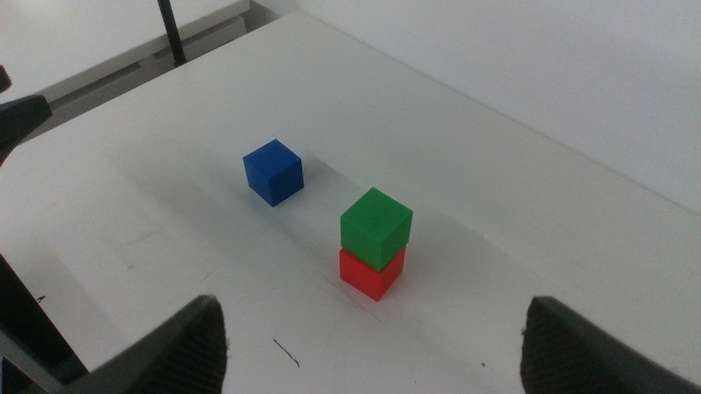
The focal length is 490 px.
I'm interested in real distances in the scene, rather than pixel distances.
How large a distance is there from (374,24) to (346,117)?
0.195 meters

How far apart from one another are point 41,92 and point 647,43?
2.676 feet

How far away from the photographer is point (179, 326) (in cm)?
9.6

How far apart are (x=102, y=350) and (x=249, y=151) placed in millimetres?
294

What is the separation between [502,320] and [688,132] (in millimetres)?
302

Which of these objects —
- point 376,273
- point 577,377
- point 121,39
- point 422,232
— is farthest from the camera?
point 121,39

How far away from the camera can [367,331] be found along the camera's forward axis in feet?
1.640

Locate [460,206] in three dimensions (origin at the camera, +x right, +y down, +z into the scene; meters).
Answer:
(0.133, 0.013, 0.603)

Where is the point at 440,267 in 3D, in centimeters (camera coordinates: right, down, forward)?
(10.0, 8.0, 54.9)

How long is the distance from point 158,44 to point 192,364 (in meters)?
0.864

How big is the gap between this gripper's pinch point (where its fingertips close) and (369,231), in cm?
33.5

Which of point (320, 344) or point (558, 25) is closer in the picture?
point (320, 344)

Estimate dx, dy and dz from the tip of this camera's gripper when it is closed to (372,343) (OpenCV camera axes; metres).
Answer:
(0.015, 0.115, 0.373)

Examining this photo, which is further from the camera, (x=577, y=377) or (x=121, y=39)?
(x=121, y=39)

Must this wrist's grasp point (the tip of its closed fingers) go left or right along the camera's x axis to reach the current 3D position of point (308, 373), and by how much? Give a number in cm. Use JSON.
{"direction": "left", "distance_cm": 4.7}

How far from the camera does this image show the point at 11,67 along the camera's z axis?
790 millimetres

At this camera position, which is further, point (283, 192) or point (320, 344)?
point (283, 192)

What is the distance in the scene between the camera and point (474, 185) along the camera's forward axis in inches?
24.54

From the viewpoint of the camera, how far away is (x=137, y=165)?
65.0cm

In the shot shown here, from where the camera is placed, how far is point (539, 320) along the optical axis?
0.109 m

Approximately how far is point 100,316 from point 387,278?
0.299m

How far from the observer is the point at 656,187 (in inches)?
24.58

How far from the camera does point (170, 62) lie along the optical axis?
90.7 centimetres

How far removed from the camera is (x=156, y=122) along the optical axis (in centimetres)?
70.3

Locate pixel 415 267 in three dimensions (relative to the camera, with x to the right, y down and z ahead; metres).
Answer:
(0.072, 0.080, 0.548)

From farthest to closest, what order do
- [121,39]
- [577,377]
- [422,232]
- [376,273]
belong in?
[121,39], [422,232], [376,273], [577,377]

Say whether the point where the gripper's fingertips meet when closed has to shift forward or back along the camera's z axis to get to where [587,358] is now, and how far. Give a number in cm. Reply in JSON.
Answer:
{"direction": "back", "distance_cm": 2.8}
